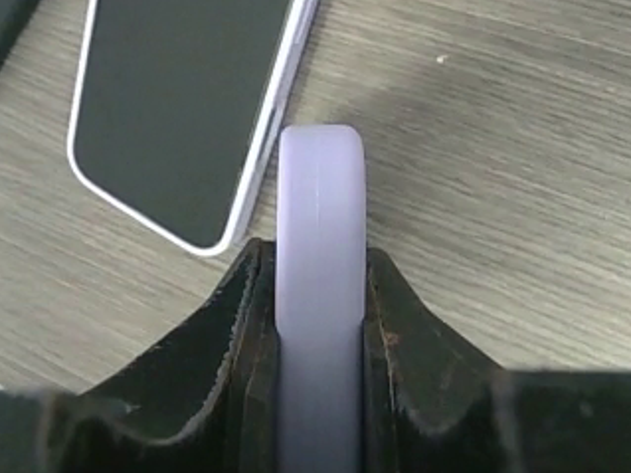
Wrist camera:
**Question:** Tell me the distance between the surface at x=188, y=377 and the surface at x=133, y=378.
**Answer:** Approximately 0.6 centimetres

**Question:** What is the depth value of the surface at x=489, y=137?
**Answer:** Approximately 22.1 centimetres

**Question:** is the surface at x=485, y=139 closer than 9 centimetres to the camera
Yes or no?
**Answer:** No

